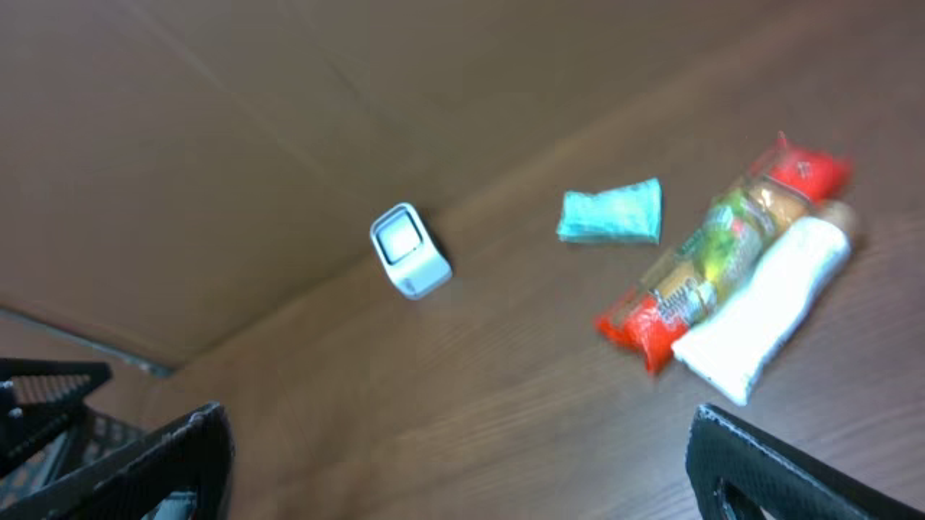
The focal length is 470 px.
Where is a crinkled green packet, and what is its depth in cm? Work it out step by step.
Location: (614, 215)
Edges: (564, 209), (660, 210)
Size in the image = sqrt((660 - 564)**2 + (210 - 209)**2) = 96 px
Real size ~ 12.4 cm
Distance = focal length * real size / size in the image = 470 * 12.4 / 96 = 60.7 cm
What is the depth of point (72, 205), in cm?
75.0
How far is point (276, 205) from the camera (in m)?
0.812
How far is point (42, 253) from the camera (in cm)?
80.9
